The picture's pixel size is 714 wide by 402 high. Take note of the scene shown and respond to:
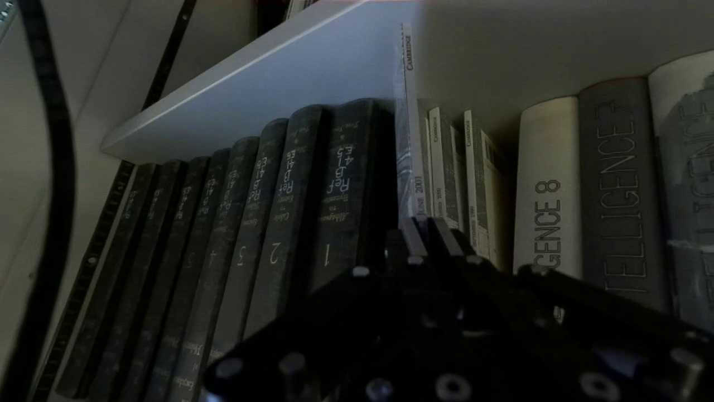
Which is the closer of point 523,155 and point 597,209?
point 597,209

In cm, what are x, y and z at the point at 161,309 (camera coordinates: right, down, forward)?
(-19.6, 11.3, 39.4)

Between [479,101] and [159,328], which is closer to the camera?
[479,101]

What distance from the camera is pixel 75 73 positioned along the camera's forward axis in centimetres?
49.2

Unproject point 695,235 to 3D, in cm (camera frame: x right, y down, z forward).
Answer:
(17.0, 1.8, 18.9)

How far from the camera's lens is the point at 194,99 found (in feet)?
1.121

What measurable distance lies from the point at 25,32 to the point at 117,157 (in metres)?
0.175

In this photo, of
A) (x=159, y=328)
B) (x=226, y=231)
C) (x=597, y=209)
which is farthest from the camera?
(x=159, y=328)

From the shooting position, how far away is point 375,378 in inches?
3.09

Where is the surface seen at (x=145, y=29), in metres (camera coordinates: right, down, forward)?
(-0.301, -0.249, 0.559)

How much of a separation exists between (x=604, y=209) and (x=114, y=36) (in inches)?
24.13

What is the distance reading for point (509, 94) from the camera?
270 mm

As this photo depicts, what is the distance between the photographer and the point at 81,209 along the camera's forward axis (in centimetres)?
47.6

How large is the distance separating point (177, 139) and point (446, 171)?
12.04 inches

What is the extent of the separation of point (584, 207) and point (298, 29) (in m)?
0.211

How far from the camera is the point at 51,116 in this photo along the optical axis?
46.9cm

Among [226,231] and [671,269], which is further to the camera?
[226,231]

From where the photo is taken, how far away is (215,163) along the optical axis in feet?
1.417

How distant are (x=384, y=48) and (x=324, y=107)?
3.48 inches

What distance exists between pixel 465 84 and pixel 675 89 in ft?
0.383

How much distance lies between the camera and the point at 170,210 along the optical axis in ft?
1.495

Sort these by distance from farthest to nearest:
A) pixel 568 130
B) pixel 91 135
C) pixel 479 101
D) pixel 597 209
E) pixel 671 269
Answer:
pixel 91 135
pixel 479 101
pixel 568 130
pixel 597 209
pixel 671 269

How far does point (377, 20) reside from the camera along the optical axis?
226 mm
